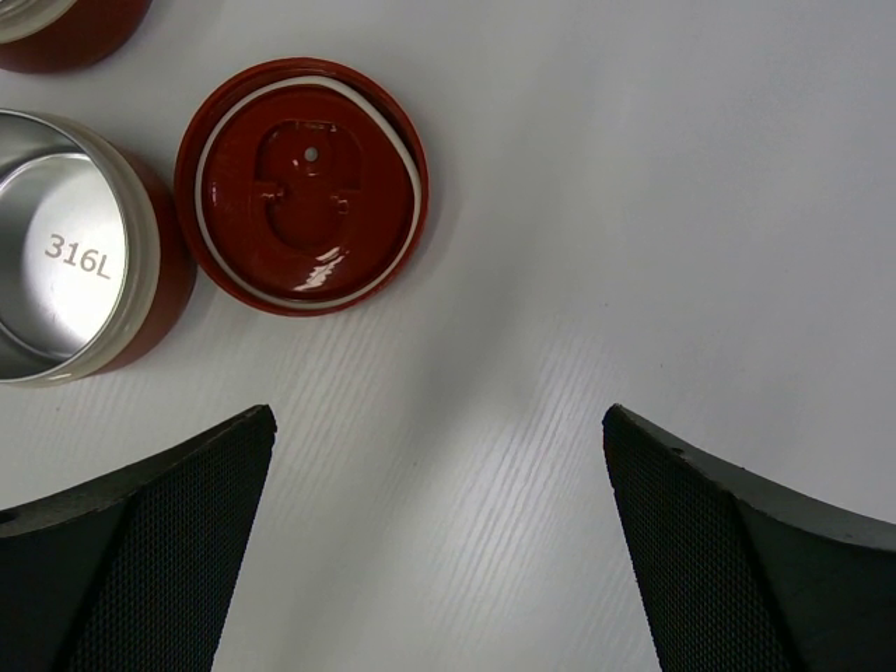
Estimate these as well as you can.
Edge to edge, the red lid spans 0.116 m.
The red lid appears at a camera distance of 0.257 m.
